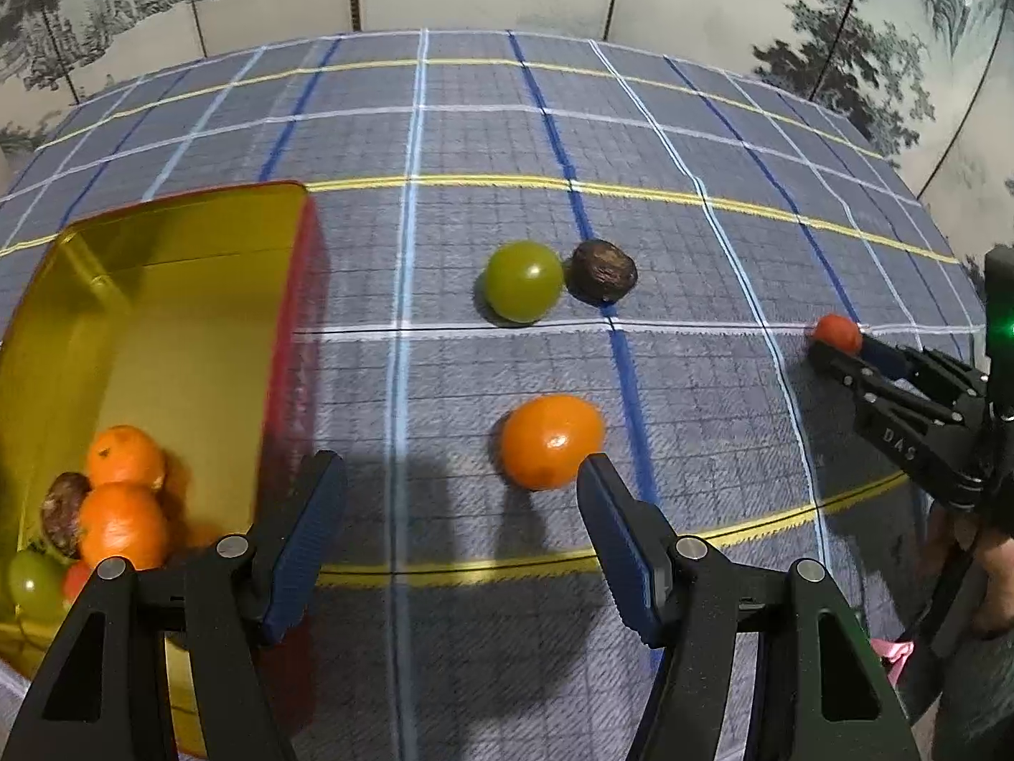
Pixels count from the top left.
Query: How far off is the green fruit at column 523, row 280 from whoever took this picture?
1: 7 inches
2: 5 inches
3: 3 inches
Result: 1
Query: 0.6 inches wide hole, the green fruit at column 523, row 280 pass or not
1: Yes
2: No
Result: 2
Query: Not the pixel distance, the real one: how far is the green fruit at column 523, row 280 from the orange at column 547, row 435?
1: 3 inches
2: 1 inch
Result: 1
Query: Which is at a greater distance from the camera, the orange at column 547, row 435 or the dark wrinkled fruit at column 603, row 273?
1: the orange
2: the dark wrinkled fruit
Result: 2
